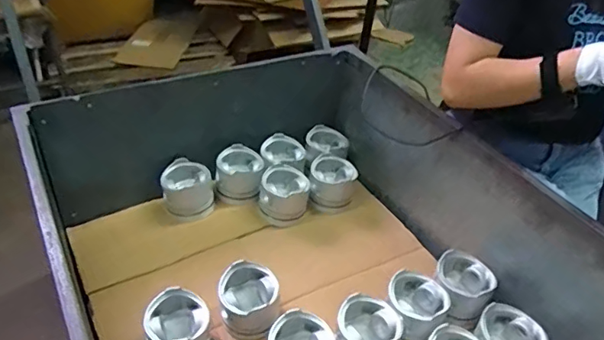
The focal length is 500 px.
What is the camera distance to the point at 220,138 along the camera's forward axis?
1.080 meters

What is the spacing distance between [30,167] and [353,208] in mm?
659

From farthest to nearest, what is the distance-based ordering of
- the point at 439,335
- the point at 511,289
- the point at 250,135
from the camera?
the point at 250,135 > the point at 511,289 > the point at 439,335

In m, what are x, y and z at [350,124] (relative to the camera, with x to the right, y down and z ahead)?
(0.116, -0.111, 1.243)

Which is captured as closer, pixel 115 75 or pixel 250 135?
pixel 250 135

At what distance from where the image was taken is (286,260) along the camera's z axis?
1.002m

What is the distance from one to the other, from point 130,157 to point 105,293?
0.267m

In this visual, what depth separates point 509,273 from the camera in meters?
0.912

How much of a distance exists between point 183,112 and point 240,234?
27.9 cm

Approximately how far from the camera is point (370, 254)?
1.015 m

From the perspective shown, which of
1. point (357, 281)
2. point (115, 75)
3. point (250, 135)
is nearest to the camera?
point (357, 281)

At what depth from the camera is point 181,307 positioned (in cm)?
84.2

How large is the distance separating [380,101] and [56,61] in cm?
174.5

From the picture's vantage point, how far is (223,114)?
1052 mm

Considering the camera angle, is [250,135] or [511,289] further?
[250,135]

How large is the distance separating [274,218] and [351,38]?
4.934 feet

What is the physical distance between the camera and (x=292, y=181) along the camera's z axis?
109.0cm

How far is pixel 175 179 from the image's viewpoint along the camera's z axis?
1070 mm

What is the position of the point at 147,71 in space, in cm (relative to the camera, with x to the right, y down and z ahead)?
(-67.5, -42.9, 219.9)

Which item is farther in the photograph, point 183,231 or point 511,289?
point 183,231

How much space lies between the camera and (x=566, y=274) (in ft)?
2.675

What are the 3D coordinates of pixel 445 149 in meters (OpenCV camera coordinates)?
(0.272, -0.038, 0.972)

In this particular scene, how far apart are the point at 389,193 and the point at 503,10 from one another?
46.9 centimetres
